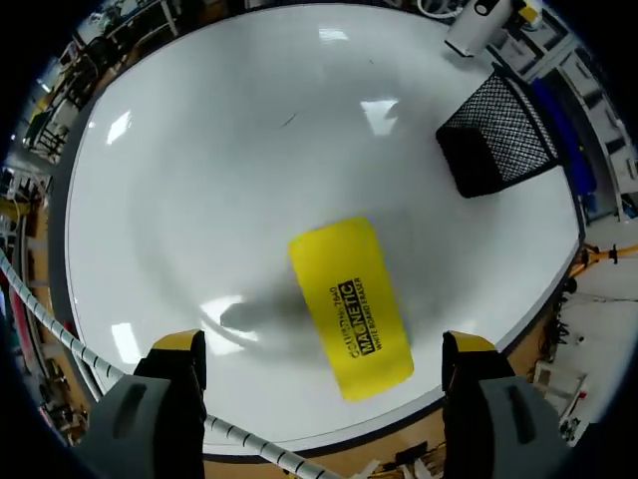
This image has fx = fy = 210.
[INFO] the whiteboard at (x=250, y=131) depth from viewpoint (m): 0.145
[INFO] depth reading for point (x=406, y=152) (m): 0.153
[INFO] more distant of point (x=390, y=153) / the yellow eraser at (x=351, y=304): point (x=390, y=153)
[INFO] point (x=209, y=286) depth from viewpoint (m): 0.130
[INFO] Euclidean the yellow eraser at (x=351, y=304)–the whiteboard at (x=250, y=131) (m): 0.148
